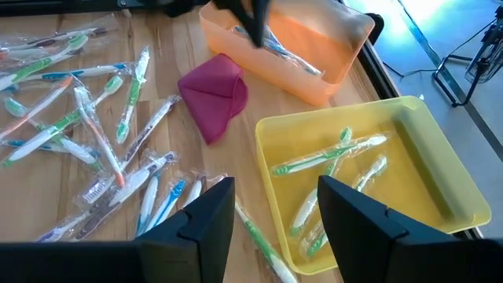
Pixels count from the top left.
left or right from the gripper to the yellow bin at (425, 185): right
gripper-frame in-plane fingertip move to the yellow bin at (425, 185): right by 23.7 centimeters and down by 13.6 centimeters
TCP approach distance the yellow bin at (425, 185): 22.8 centimeters
